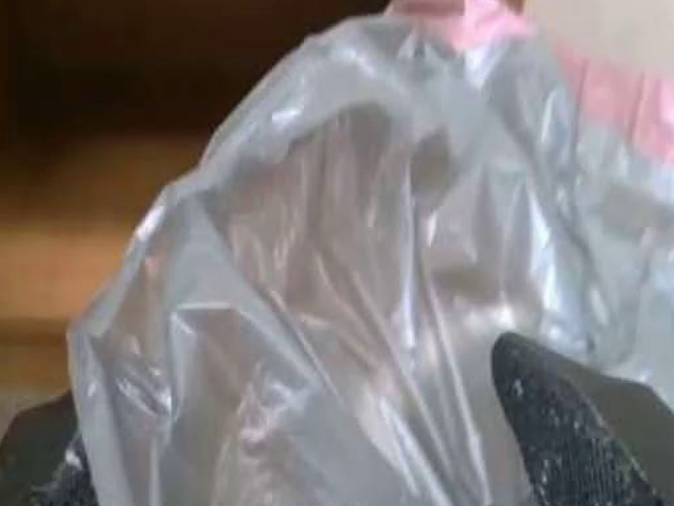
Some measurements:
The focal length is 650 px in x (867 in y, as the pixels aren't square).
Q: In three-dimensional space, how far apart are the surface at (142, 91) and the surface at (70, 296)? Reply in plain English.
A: 0.234 m or so.
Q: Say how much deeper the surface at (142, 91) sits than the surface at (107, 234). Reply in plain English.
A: About 0.137 m.
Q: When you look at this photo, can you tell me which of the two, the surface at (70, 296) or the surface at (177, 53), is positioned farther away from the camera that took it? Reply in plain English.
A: Farther: the surface at (177, 53)
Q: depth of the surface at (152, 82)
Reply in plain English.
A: Maybe 0.649 m.
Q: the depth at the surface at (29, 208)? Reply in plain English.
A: It's roughly 0.503 m from the lens.
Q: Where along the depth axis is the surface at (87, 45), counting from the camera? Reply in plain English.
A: About 0.649 m.
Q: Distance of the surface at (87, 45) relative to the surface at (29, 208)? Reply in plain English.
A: Looks like 0.196 m.
